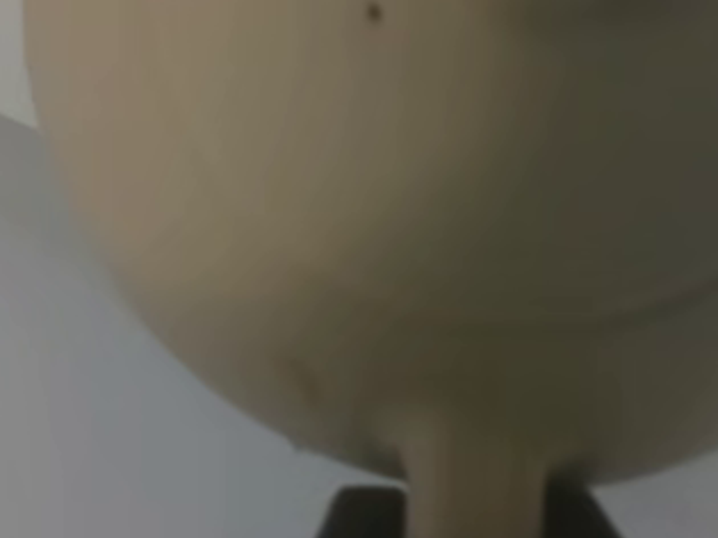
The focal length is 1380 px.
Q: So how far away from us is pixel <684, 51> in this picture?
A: Roughly 10.0 centimetres from the viewpoint.
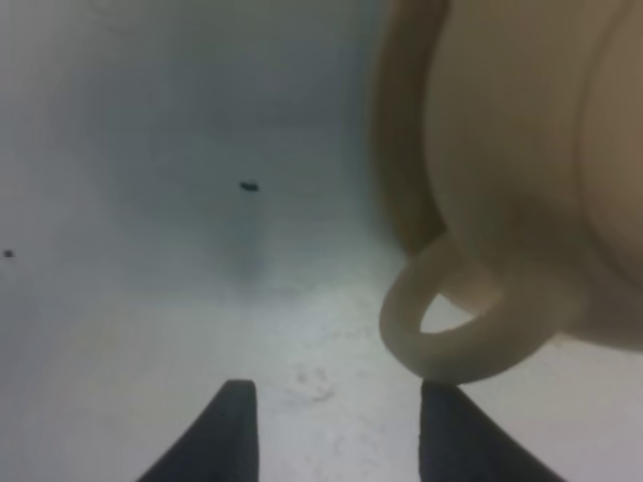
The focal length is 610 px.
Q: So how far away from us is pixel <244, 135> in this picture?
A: Roughly 15.7 centimetres from the viewpoint.
